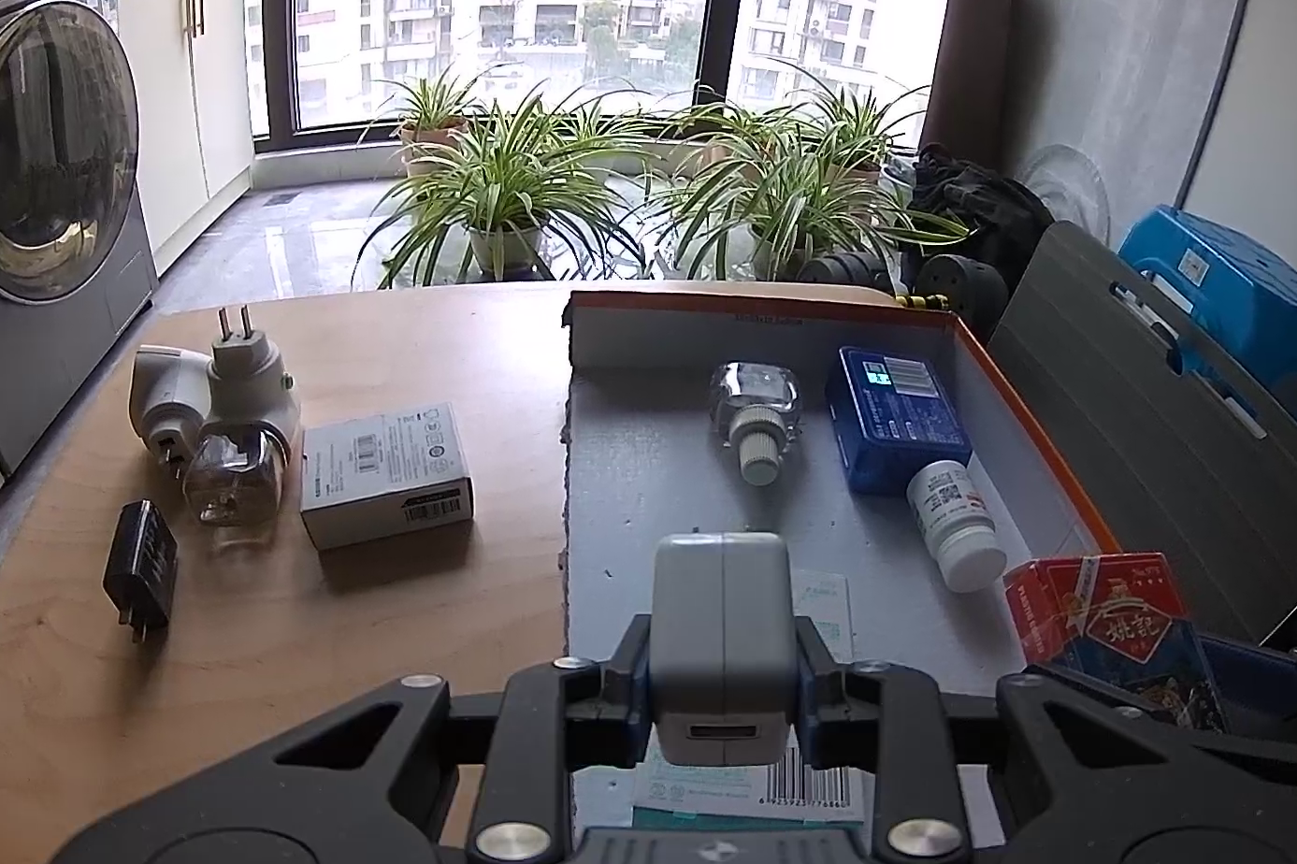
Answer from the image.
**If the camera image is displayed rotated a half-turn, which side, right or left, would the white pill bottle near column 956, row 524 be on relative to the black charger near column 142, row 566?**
Left

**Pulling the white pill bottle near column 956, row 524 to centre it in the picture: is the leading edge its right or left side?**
Left

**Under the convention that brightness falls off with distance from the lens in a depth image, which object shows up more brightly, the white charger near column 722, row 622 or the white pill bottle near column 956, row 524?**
The white charger

